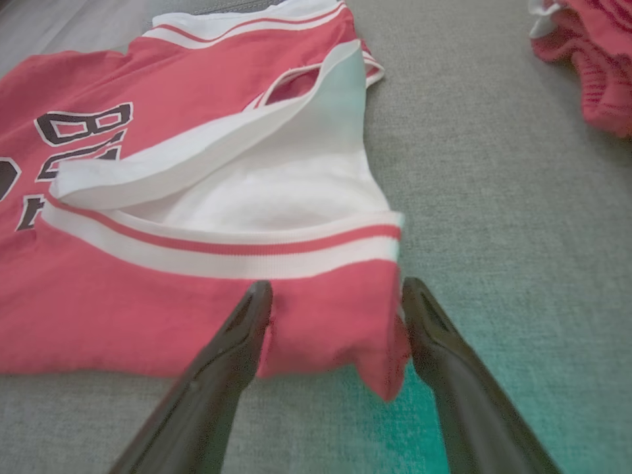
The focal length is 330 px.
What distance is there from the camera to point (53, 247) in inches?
5.64

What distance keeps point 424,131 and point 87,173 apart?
14.7cm

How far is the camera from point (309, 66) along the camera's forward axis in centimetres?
17.9

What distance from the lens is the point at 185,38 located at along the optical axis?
240 millimetres

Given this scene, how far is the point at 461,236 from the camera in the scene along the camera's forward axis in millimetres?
125

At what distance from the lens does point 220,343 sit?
0.078 meters

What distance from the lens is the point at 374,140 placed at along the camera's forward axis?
0.524 feet

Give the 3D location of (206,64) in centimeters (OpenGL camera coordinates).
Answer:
(-6.7, 10.6, -21.0)

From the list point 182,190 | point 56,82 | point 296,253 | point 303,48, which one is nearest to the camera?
point 296,253

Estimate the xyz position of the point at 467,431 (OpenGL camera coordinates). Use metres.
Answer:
(0.030, -0.038, -0.059)

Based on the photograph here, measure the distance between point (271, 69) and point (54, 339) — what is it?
0.570 feet

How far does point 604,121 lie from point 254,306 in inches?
6.06

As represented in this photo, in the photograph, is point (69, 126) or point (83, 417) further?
point (69, 126)

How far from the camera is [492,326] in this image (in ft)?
0.347

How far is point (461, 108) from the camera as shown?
16.3 cm

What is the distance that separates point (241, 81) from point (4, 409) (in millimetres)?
188

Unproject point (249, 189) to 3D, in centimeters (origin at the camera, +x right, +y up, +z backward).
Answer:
(-2.6, 1.9, -13.3)

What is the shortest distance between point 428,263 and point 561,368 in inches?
2.14

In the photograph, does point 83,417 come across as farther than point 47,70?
No

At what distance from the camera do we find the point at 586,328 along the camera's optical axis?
0.100m

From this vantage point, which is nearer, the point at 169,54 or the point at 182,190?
the point at 182,190

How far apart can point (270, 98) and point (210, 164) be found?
54 mm

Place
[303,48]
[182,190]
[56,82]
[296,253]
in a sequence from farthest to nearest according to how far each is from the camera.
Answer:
[56,82] > [303,48] > [182,190] > [296,253]
